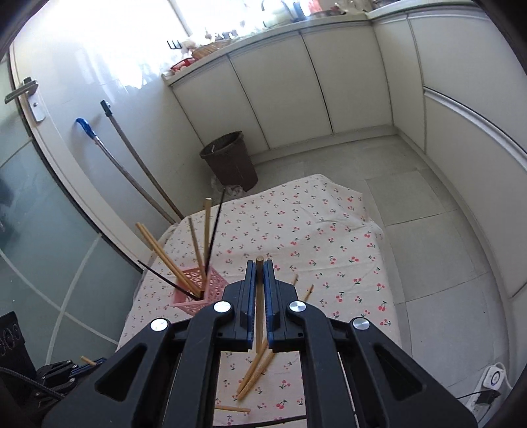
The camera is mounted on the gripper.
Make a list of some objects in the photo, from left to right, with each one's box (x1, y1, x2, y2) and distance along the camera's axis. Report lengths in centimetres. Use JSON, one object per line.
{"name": "wooden broom stick", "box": [136, 223, 201, 297], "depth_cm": 32.4}
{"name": "pink plastic basket", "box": [170, 267, 228, 316], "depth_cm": 31.1}
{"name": "brown trash can", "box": [200, 131, 258, 192], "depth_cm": 97.2}
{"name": "wooden broom stick", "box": [203, 198, 212, 260], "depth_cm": 28.7}
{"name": "clear plastic bag", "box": [211, 175, 246, 204], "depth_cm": 105.2}
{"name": "wooden broom stick", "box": [236, 274, 298, 394], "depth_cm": 26.2}
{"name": "wooden broom stick", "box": [237, 285, 314, 401], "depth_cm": 26.3}

